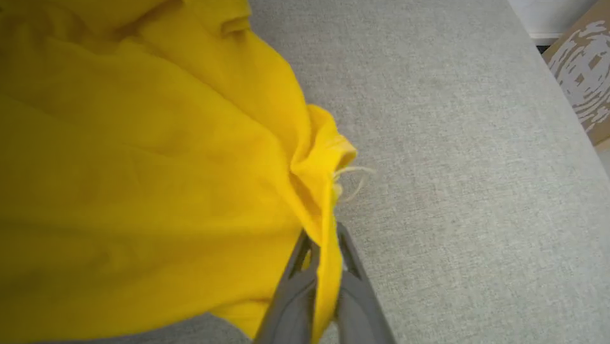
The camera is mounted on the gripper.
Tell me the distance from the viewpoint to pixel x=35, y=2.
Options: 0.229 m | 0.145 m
0.145 m
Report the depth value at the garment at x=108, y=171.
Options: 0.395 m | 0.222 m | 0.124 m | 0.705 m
0.124 m
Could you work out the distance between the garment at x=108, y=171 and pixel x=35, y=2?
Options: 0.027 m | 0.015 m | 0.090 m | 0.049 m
0.090 m
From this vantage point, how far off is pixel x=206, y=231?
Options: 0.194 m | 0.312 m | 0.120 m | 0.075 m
0.120 m
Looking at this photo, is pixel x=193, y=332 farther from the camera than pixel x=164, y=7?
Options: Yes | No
No
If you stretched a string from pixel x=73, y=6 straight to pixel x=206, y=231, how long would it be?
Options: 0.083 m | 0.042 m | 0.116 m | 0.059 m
0.116 m
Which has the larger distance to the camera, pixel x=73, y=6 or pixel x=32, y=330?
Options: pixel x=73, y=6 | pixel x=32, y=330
pixel x=73, y=6
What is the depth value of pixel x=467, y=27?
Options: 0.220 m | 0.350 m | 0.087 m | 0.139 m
0.220 m
